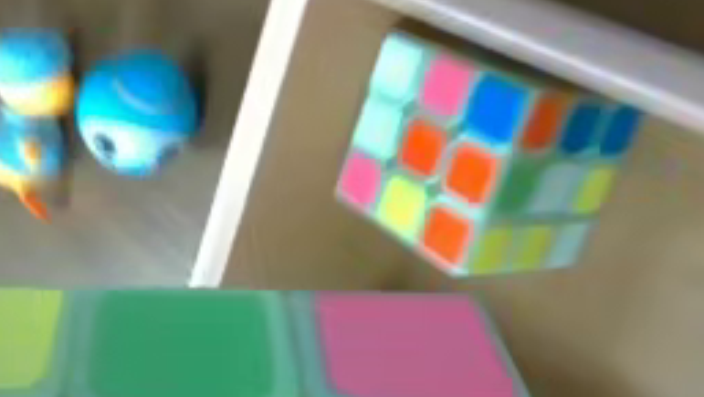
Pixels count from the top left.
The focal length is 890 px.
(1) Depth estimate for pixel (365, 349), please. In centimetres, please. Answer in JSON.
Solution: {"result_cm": 8.5}
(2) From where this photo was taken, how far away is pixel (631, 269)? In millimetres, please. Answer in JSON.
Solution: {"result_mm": 294}
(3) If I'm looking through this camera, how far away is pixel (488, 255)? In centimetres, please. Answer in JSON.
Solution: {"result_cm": 27.0}
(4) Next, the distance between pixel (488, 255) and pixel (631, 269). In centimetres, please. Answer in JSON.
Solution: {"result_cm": 5.0}
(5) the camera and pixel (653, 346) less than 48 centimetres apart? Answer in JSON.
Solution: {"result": true}
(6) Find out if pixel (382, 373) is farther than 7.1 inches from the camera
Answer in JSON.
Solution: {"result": false}
